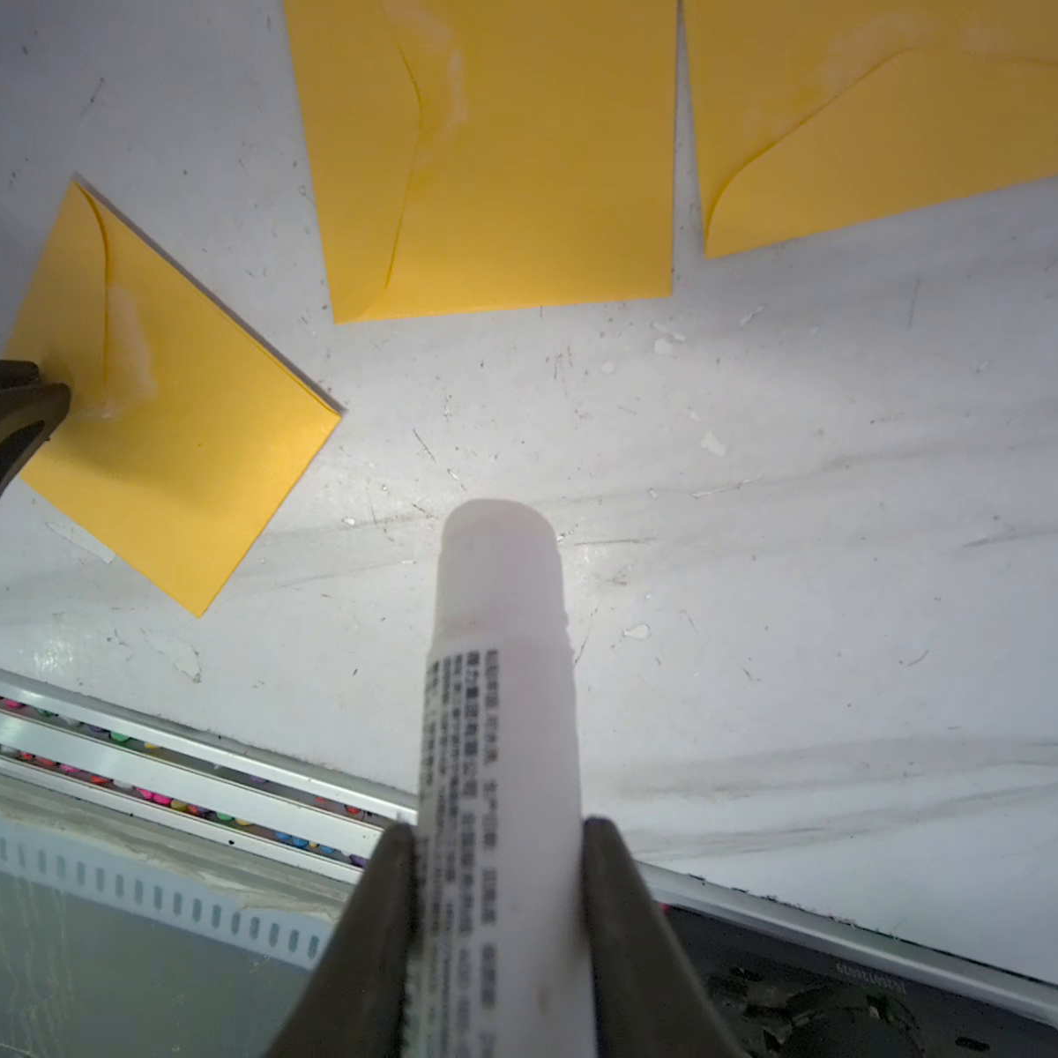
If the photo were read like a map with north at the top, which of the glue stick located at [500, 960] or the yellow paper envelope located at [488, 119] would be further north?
the yellow paper envelope
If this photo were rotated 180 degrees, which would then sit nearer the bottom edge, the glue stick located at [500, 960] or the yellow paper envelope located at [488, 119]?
the yellow paper envelope
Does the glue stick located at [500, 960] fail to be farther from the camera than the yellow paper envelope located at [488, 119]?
yes
